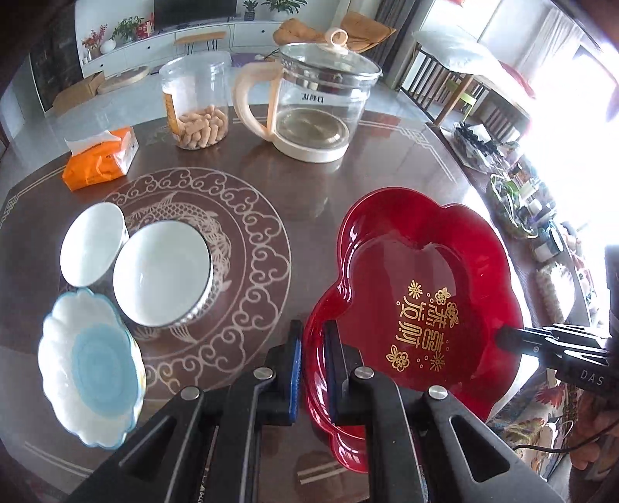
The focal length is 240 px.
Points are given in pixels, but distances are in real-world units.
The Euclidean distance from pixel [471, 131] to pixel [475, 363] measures 31.8in.
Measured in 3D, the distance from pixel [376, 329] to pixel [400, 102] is 89.2in.
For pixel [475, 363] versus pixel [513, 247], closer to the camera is pixel [475, 363].
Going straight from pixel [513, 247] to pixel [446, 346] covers 24.7in.
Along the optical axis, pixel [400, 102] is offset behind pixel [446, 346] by 59.6in.
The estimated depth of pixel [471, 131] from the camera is 22.9in.
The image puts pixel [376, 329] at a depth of 5.7in.
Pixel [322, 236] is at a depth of 12.4in.
